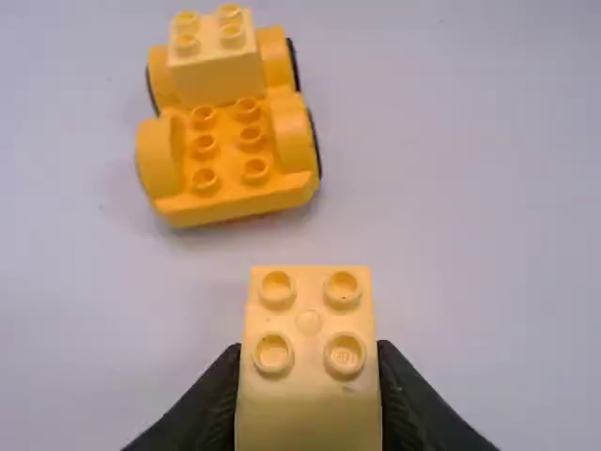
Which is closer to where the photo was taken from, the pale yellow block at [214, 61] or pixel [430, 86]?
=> Should be the pale yellow block at [214, 61].
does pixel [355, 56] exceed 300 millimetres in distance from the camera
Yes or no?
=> No
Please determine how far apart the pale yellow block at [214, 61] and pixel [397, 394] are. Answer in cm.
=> Estimated: 11.8 centimetres.
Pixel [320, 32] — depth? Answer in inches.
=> Around 8.0 inches.
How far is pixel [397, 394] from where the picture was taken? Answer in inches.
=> Roughly 2.7 inches from the viewpoint.
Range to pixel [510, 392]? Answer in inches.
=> I'd say 3.8 inches.
